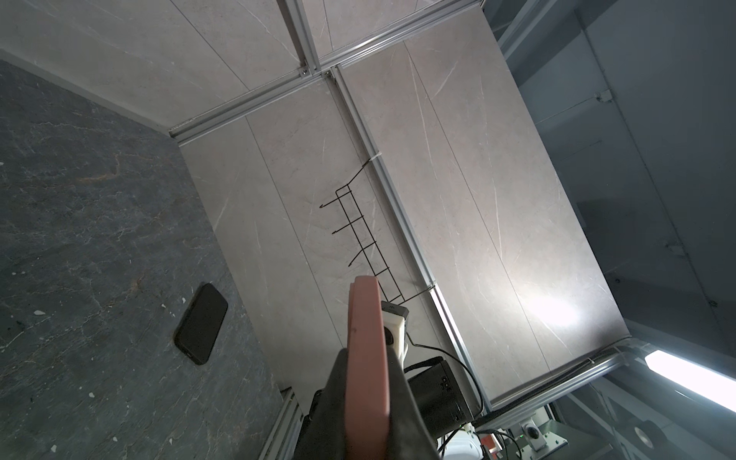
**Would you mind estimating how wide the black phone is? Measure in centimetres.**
7.7

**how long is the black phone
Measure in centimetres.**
14.4

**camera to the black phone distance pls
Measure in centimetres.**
46.6

